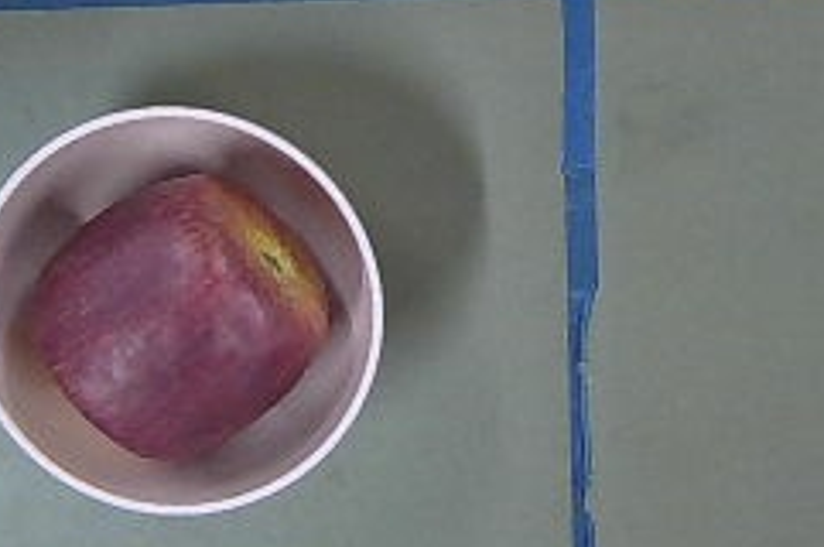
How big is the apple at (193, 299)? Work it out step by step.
True size ≈ 7.8 cm
Edge pixels: (81, 412), (274, 219)
Size in the image = √((274 − 81)² + (412 − 219)²) = 273 px
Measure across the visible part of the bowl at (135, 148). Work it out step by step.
True size ≈ 12.0 cm
Edge pixels: (172, 107), (172, 514)
Size in the image = 514 − 107 = 407 px
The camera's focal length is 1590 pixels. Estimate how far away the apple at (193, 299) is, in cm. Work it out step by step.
Distance from the camera = focal length × true size ÷ size in the image = 1590 × 7.8 ÷ 273 = 45.4 cm
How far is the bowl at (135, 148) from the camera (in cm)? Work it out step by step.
Distance from the camera = focal length × true size ÷ size in the image = 1590 × 12.0 ÷ 407 = 46.9 cm
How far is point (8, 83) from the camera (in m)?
0.505
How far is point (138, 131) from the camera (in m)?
0.485
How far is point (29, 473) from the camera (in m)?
0.518
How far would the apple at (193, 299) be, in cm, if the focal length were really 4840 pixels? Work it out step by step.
Distance from the camera = focal length × true size ÷ size in the image = 4840 × 7.8 ÷ 273 = 138.3 cm
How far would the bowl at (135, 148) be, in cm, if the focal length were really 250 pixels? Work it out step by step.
Distance from the camera = focal length × true size ÷ size in the image = 250 × 12.0 ÷ 407 = 7.4 cm
